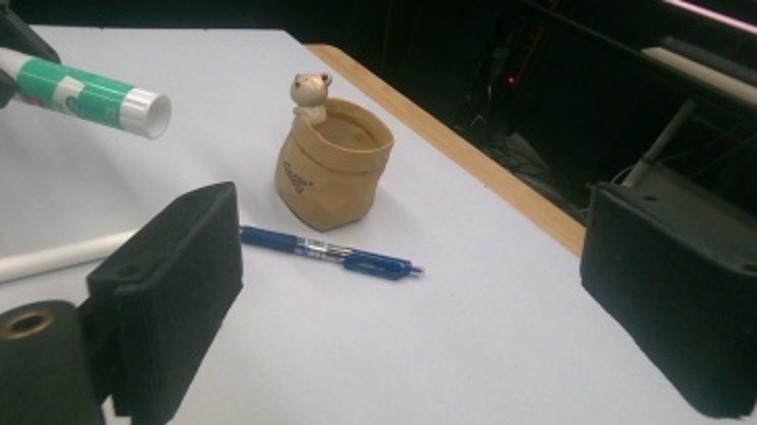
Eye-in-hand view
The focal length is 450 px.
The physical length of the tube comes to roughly 83 millimetres.
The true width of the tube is 24 millimetres.
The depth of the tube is 226 millimetres.
